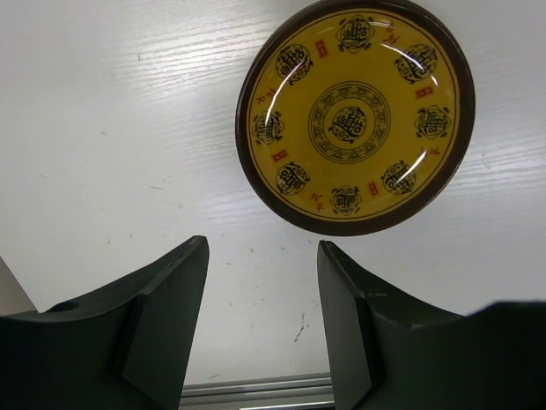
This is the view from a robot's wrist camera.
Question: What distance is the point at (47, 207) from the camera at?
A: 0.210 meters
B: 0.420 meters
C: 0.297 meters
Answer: C

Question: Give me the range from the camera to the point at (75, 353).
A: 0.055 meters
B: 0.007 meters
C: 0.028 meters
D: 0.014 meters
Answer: A

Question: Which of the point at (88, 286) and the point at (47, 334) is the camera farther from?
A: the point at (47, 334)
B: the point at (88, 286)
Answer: B

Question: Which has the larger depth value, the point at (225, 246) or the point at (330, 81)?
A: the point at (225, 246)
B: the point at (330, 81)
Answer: A

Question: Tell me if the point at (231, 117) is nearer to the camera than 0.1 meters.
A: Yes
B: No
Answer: B

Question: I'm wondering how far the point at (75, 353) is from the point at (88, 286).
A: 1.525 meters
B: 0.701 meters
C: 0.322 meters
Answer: C

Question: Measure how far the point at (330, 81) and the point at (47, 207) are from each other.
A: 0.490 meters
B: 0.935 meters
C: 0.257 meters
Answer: C

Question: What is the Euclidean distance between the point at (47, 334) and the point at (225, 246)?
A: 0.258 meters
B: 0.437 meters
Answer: A

